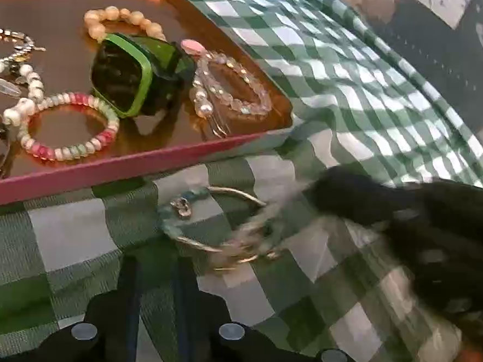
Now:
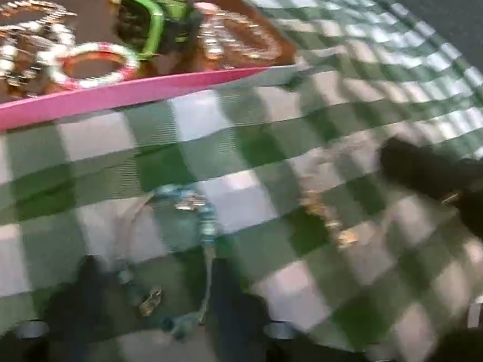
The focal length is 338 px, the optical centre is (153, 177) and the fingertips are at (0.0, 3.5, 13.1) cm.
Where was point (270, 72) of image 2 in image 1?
[265, 138]
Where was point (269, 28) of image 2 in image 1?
[259, 76]
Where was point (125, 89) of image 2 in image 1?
[107, 167]
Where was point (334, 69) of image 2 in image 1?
[327, 126]
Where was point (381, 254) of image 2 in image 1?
[372, 334]
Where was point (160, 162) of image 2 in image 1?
[147, 265]
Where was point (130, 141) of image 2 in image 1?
[112, 241]
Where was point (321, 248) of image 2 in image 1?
[318, 339]
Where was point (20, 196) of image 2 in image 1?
out of view
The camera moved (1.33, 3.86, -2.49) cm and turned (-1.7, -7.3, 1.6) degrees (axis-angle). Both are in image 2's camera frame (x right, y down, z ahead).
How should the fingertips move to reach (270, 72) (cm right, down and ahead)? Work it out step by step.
Match in image 1: (265, 138)
Lens distortion: too large to triangulate
Estimated depth ≈ 20.9 cm
Right of the camera ≈ 7.8 cm
Down from the camera ≈ -7.0 cm
From the fingertips = (right, down, depth) - fingertips = (7.8, -7.0, 20.9) - (0.0, 3.5, 13.1) = (7.8, -10.5, 7.8) cm
Between the fingers? no
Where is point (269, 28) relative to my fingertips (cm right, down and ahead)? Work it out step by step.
Match in image 1: (259, 76)
Lens distortion: too large to triangulate
Estimated depth ≈ 25.3 cm
Right of the camera ≈ 9.8 cm
Down from the camera ≈ -12.5 cm
From the fingertips = (right, down, depth) - fingertips = (9.8, -12.5, 25.3) - (0.0, 3.5, 13.1) = (9.8, -16.0, 12.2) cm
Between the fingers? no
